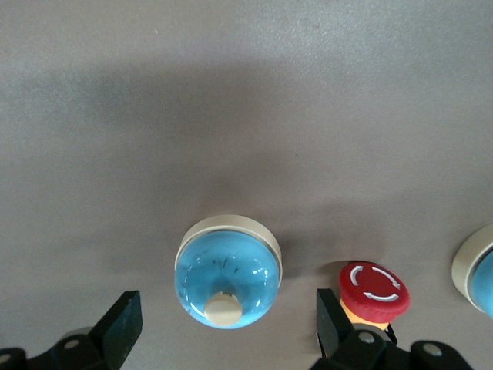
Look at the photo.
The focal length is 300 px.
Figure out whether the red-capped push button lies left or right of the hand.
right
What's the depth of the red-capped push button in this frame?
16.0 centimetres
